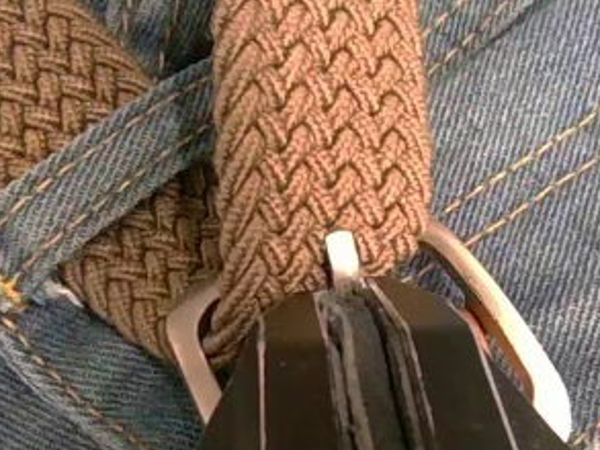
Q1. How far is the buckle at (502,340) from me, looking through this camera, in mm? A rough figure will do. Say it as you would aloud.
A1. ninety-six millimetres

Q2. How far back from the lens is the point at (201,387), in mm? A rough figure will do. Say it as you would aloud.
A2. ninety-three millimetres

Q3. Which of the point at (132,406) and the point at (302,344) is the camera farther from?
A3. the point at (132,406)

Q4. What's the range from the camera to the point at (23,207), in mm? A rough figure will do. Say it as you would aloud.
A4. one hundred eight millimetres

